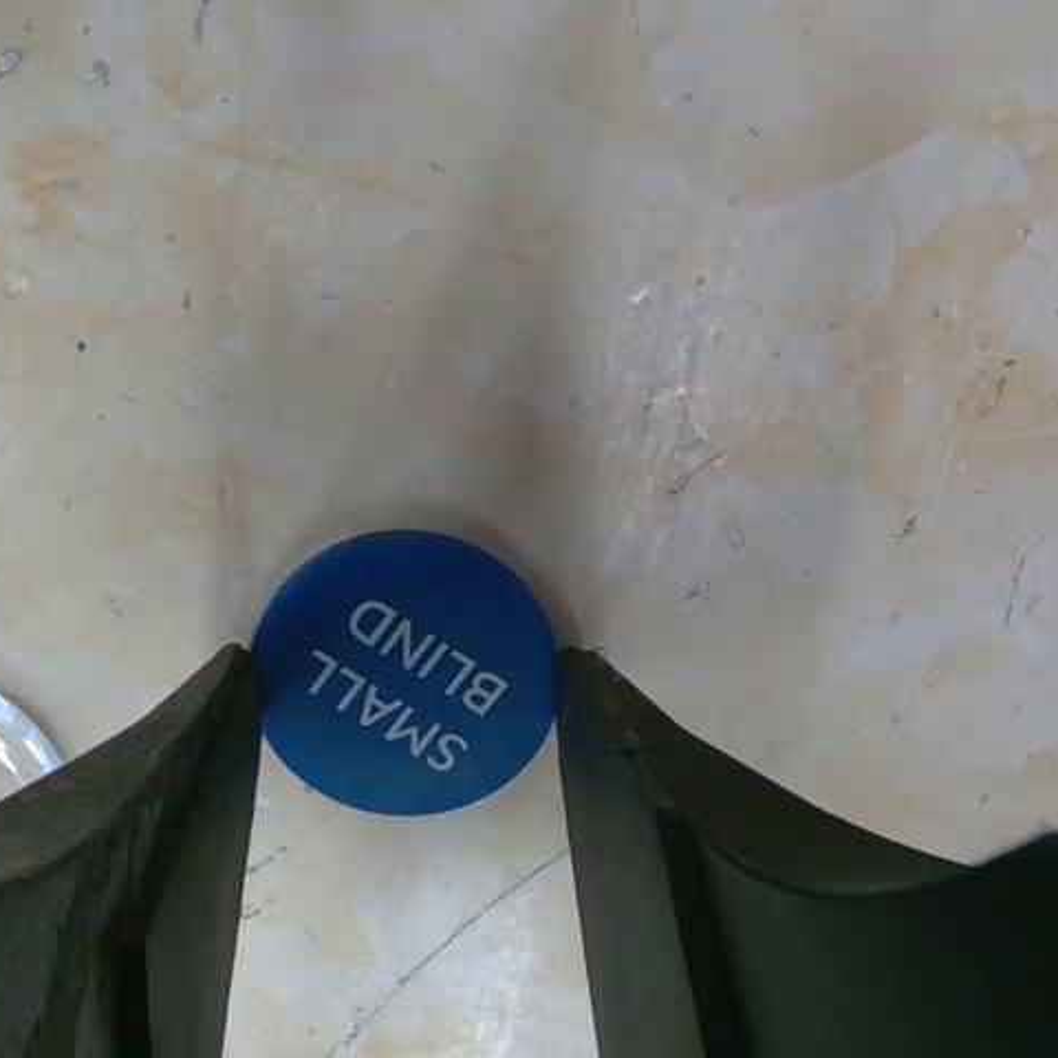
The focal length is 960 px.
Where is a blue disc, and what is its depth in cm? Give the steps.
Location: (402, 649)
Endpoints: (405, 532), (405, 814)
Span in pixels = 814 - 532 = 282 px
Physical span ≈ 4.6 cm
Depth = focal length · physical span / span in pixels = 960 · 4.6 / 282 = 15.7 cm
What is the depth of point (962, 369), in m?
0.137
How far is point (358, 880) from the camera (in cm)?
16.7
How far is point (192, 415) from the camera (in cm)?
13.9
